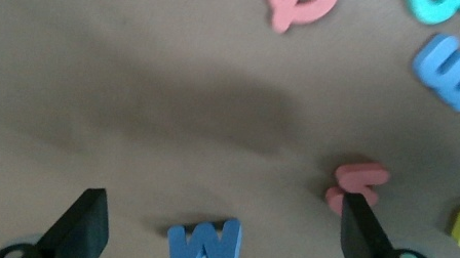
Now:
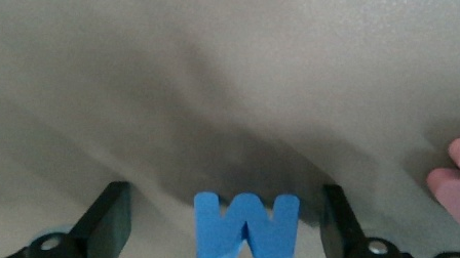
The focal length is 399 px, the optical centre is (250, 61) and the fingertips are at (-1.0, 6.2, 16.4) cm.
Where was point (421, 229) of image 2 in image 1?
[325, 232]
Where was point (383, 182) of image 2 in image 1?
[296, 202]
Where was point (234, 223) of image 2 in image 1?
[196, 245]
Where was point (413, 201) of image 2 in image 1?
[318, 212]
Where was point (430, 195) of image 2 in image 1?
[327, 206]
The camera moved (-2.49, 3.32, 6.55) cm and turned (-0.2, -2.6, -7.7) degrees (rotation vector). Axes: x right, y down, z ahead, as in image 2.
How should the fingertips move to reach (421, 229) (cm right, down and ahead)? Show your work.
Match in image 1: (325, 232)
Lens distortion: small
Without the rotation = (325, 232) rotated by (0.2, 2.6, 7.7) degrees = (320, 242)
Parallax in x = 320 - 421 = -101 px
Pixels from centre = 320 - 250 = 70 px
Depth = (focal length · move right - pixels from centre · move ahead) / parallax = (399 · (-2.49) - 70 · 6.55) / (-101) = (-993.51 - 458.5) / (-101) = -1452.01 / (-101) = 14.4 cm
Right of the camera = (x - centre x) · depth / focal length = (421 - 250) · 14.4 / 399 = 6.2 cm
Down from the camera = (y - centre y) · depth / focal length = (229 - 61) · 14.4 / 399 = 6.1 cm
From the fingertips = (right, down, depth) - fingertips = (6.2, 6.1, 14.4) - (-1.0, 6.2, 16.4) = (7.2, -0.1, -2.0) cm
Between the fingers? no
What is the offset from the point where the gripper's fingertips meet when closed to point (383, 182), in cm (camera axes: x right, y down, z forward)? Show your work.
Match in image 1: (296, 202)
Lens distortion: small
Without the rotation = (296, 202) rotated by (0.2, 2.6, 7.7) degrees = (295, 207)
Parallax in x = 295 - 383 = -88 px
Pixels from centre = 295 - 250 = 45 px
Depth = (focal length · move right - pixels from centre · move ahead) / parallax = (399 · (-2.49) - 45 · 6.55) / (-88) = (-993.51 - 294.75) / (-88) = -1288.26 / (-88) = 14.6 cm
Right of the camera = (x - centre x) · depth / focal length = (383 - 250) · 14.6 / 399 = 4.9 cm
Down from the camera = (y - centre y) · depth / focal length = (182 - 61) · 14.6 / 399 = 4.4 cm
From the fingertips = (right, down, depth) - fingertips = (4.9, 4.4, 14.6) - (-1.0, 6.2, 16.4) = (5.9, -1.8, -1.8) cm
Between the fingers? no
